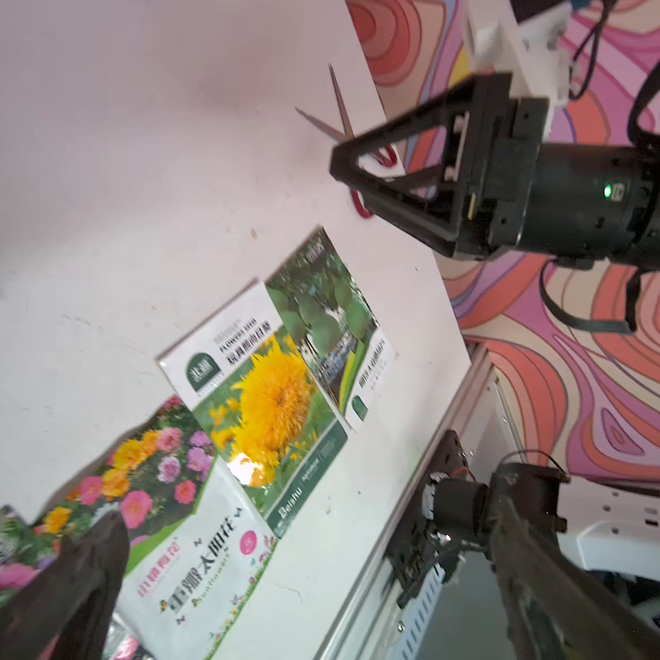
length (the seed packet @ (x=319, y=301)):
17.7 centimetres
